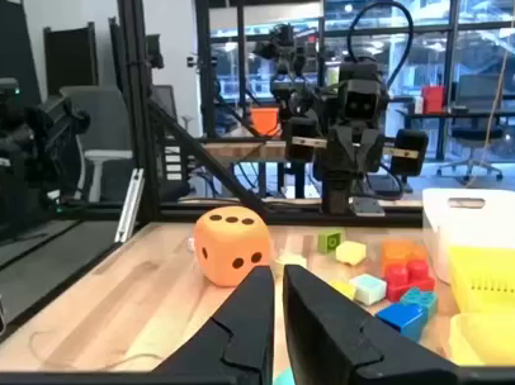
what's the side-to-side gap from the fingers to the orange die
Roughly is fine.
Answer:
3 cm to the left
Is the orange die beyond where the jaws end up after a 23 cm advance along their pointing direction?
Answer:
Yes
